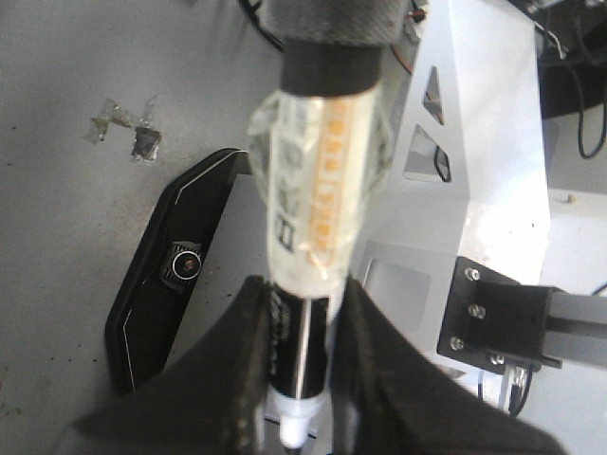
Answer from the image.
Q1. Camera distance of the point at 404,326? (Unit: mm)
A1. 461 millimetres

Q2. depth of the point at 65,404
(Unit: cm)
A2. 86.1 centimetres

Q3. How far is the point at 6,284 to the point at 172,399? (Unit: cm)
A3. 93.1 centimetres

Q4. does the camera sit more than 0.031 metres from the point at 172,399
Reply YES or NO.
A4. YES

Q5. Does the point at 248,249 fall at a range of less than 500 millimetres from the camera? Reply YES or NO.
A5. NO

